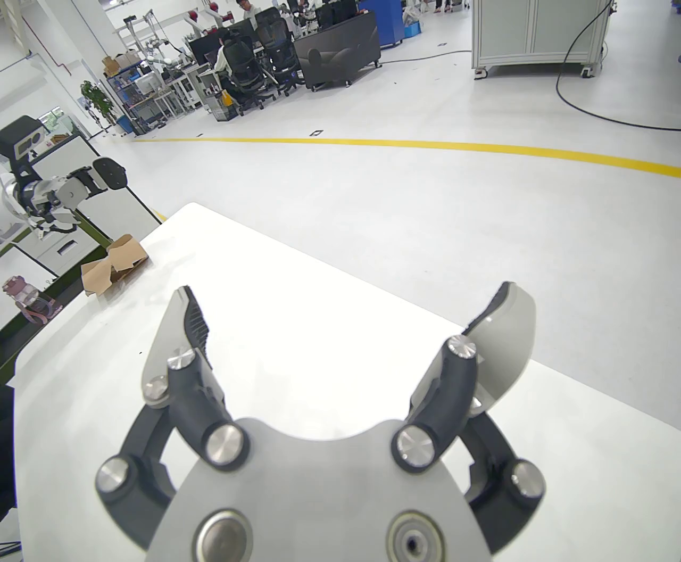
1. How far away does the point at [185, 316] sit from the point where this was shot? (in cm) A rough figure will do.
9
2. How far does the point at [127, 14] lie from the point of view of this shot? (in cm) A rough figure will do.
367
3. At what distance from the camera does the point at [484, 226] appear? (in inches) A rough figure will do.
45
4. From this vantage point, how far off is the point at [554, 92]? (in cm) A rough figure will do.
180
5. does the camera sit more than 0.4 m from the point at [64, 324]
Yes
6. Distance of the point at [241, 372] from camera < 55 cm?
Yes
